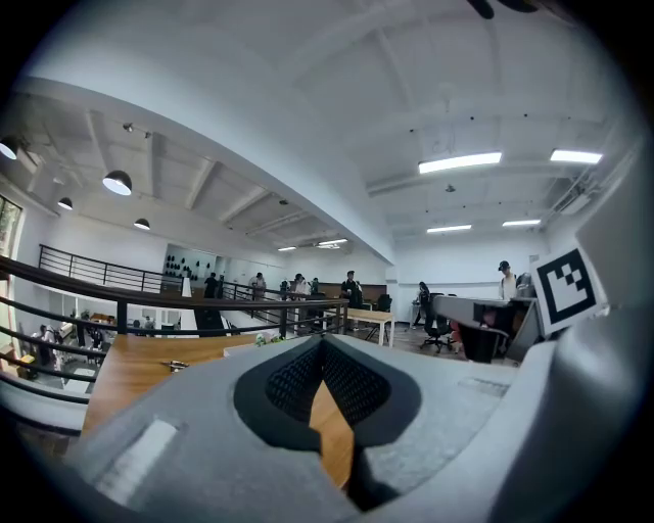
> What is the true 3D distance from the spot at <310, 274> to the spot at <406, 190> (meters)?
Estimated: 5.48 metres.
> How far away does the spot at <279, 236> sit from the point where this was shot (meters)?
It's about 7.39 metres away.
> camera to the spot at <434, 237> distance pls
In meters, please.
Maybe 5.15 metres.
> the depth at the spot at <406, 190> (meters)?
Looks like 3.44 metres.
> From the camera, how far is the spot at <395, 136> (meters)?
2.14 metres or so.
